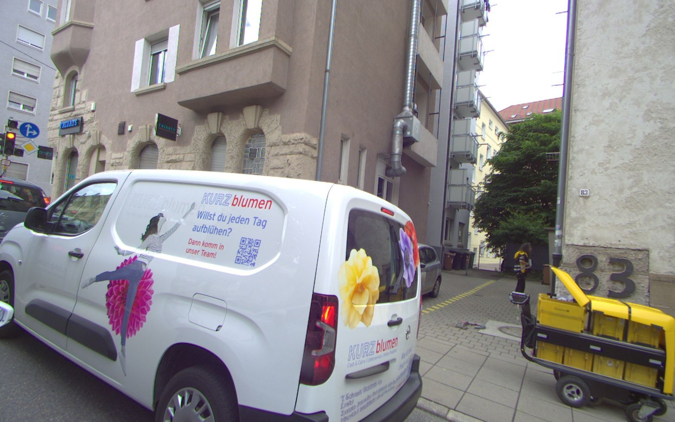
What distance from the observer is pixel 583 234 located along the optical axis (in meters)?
5.00

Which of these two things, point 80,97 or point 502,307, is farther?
point 80,97

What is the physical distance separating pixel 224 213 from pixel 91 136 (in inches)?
566

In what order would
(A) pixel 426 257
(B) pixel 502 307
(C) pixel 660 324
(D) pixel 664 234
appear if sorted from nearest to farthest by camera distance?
(A) pixel 426 257, (C) pixel 660 324, (D) pixel 664 234, (B) pixel 502 307

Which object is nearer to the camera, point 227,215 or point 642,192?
point 227,215

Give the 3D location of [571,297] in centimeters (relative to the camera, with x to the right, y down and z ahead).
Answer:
(281, 89, 420)

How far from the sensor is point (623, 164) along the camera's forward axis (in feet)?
15.8

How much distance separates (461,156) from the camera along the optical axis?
20291 millimetres

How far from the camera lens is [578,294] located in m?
4.21

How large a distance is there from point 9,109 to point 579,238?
39.0 m

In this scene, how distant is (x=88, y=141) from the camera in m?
13.6

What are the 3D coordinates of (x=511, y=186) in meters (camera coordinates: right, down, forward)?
(12.96, -2.45, 26.05)

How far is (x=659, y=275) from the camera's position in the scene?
14.7 ft

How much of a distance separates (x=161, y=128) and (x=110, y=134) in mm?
4373

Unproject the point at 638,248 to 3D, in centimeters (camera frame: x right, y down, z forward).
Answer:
(403, 36, 466)

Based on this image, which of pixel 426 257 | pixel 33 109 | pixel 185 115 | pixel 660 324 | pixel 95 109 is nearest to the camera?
pixel 426 257

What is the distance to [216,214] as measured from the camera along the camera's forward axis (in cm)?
226

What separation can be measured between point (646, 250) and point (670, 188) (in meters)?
0.83

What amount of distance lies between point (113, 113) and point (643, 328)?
607 inches

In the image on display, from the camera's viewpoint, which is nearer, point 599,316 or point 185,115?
point 599,316

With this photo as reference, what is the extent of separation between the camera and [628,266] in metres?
4.62

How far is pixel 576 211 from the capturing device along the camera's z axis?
508cm

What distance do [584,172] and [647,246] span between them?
1.21 meters
